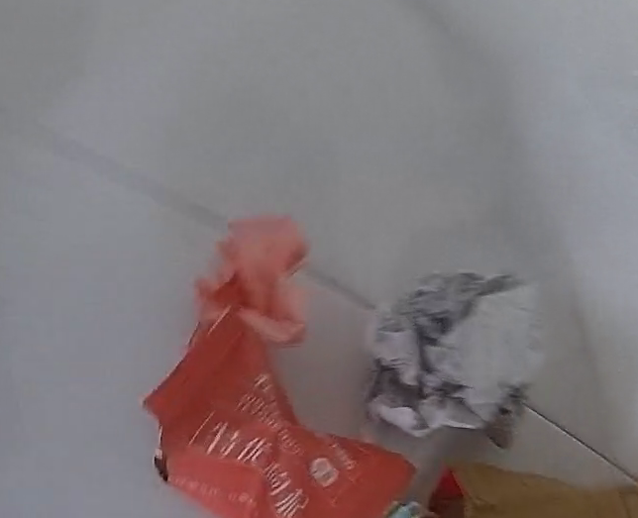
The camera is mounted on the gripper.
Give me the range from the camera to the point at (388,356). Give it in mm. Depth: 164 mm.
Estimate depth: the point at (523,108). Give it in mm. 266 mm or so.
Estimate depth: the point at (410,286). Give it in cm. The point at (410,286) sits about 20.9 cm away.
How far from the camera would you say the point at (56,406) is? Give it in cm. It's 16.3 cm away.
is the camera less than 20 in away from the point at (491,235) Yes
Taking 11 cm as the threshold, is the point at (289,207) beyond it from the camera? Yes
